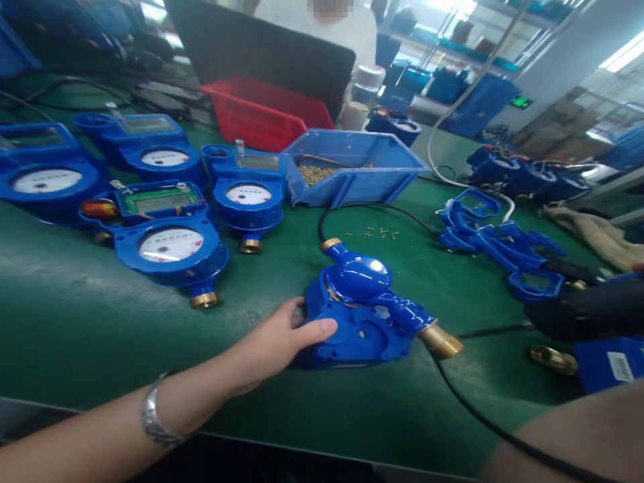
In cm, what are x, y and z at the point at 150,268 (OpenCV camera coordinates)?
(-15.4, 3.3, 19.7)

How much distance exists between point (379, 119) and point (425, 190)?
0.946 ft

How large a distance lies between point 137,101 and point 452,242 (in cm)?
79.7

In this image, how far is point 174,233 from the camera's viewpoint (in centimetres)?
23.3

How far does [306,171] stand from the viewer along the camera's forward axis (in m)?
0.451

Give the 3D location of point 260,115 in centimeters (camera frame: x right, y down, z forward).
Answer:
(-11.9, -32.5, 41.6)

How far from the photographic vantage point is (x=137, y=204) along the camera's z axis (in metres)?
0.227

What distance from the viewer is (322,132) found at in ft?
1.309

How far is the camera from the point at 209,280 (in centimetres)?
26.4

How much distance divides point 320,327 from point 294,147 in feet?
1.343

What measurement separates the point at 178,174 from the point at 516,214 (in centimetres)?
85.2

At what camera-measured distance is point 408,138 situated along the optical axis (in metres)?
0.574

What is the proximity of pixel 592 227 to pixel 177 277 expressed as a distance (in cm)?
95.1

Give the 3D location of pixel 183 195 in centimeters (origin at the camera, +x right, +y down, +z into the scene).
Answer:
(-15.6, -6.9, 24.6)

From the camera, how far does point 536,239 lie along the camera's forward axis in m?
0.476

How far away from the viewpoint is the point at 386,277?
0.796ft

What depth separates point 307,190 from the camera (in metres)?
0.359
